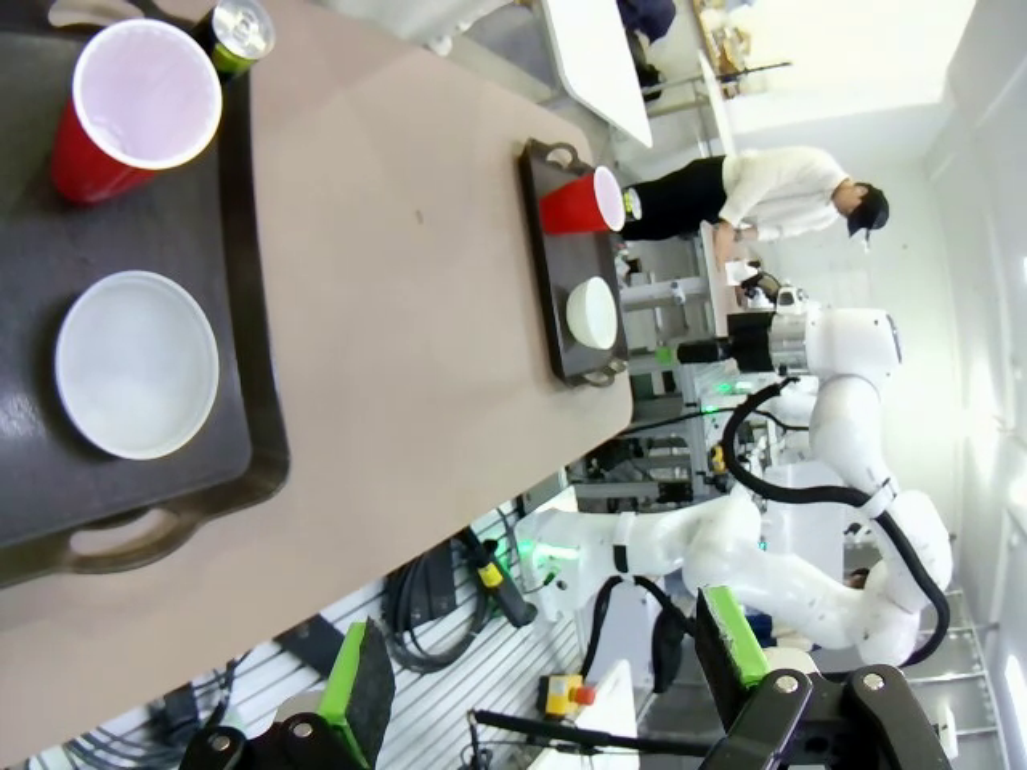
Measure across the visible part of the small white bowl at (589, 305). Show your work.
Actual size ~ 10.6 cm
Edge pixels: (592, 278), (592, 347)
Size in the image = 347 - 278 = 69 px
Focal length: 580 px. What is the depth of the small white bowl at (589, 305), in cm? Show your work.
Distance = focal length * actual size / size in the image = 580 * 10.6 / 69 = 89.1 cm
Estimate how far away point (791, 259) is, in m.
4.386
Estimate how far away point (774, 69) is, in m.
3.613
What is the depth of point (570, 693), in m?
1.009
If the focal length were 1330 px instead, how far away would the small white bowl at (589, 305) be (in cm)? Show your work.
Distance = focal length * actual size / size in the image = 1330 * 10.6 / 69 = 204.3 cm
